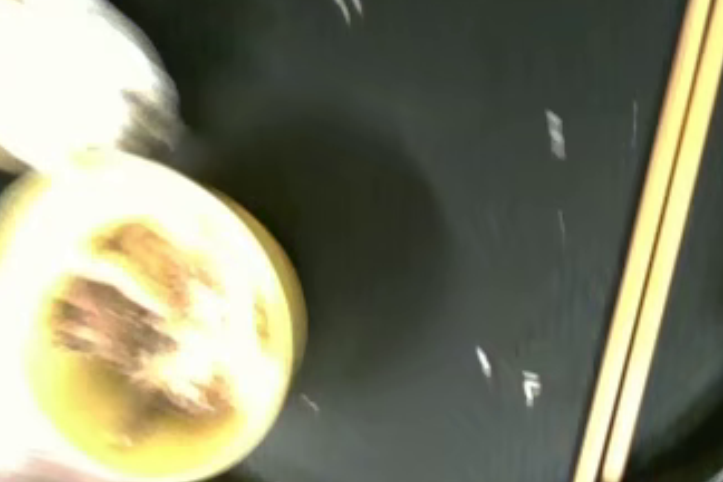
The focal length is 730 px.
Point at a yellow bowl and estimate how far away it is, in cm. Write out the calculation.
Location: (110, 188)
Edges: (35, 400), (249, 217)
Apparent span = √((249 − 35)² + (400 − 217)²) = 282 px
Physical span ≈ 11.7 cm
Distance from the camera = focal length × physical span ÷ apparent span = 730 × 11.7 ÷ 282 = 30.3 cm
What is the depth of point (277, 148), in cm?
31.3
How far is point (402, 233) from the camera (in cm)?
30.8
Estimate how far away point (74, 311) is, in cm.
30.8
